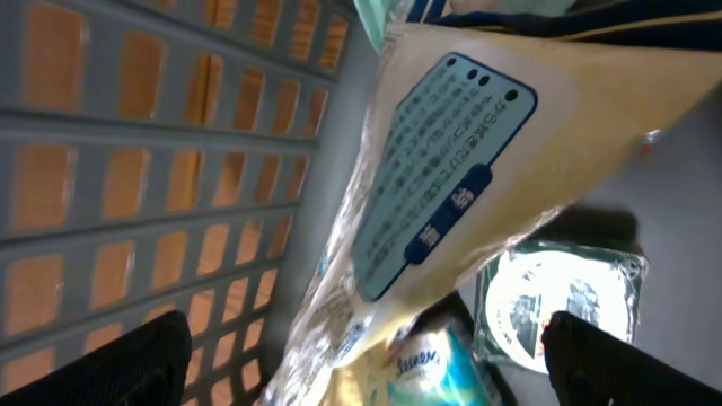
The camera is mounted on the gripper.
Question: From this vantage point, how far off is the yellow packet at (452,169) (millimeters)? Leave out the unit.
Answer: 81

Question: How far from the camera would you say the spot at (299,142) is (millimeters)? Leave out the unit.
Answer: 188

Question: I'm wondering how far the yellow packet at (452,169) is from the spot at (396,256). (Unit: millimeters) Leave out the unit.
Answer: 24

Question: I want to know how far the spot at (31,239) is from the camera. (Unit: millimeters) Leave out the unit.
Answer: 102

Question: From the camera, how far is the spot at (172,333) (millimeters)? Leave out the unit.
Answer: 89

Question: Which object has the greater depth, the spot at (210,167) or the spot at (314,380)?
Answer: spot at (210,167)

Question: Between the spot at (396,256) and the spot at (164,281), what's closest to the camera?
Answer: spot at (396,256)

Question: In three-dimensional space, how far apart are the spot at (172,333) and the spot at (314,380) (millimeters)? Leave out the unit.
Answer: 41

